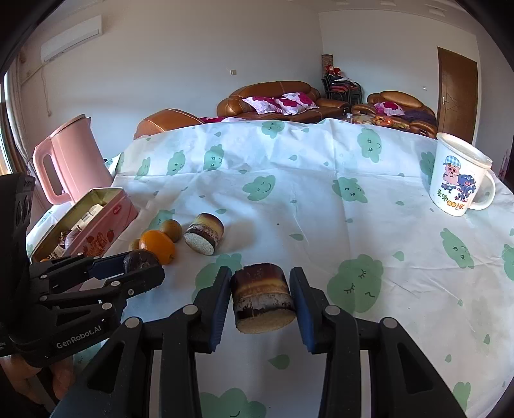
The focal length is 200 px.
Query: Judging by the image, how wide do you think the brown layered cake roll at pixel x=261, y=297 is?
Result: 1.2 in or so.
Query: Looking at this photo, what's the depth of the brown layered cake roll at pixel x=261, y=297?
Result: It's roughly 3.6 in from the lens.
